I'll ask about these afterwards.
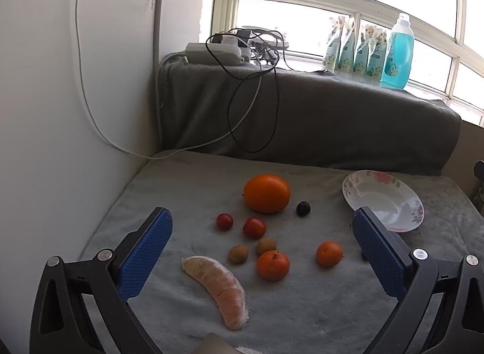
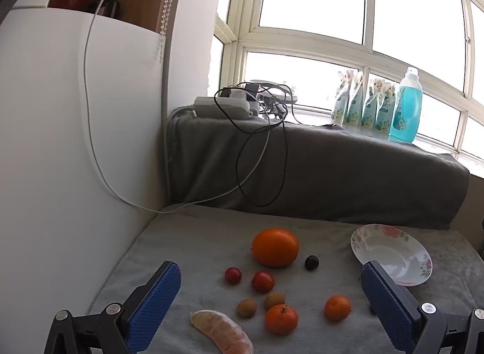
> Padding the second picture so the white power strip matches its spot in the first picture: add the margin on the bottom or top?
Bottom.
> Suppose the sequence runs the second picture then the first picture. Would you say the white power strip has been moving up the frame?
Yes.
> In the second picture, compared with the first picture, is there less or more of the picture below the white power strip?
Less.
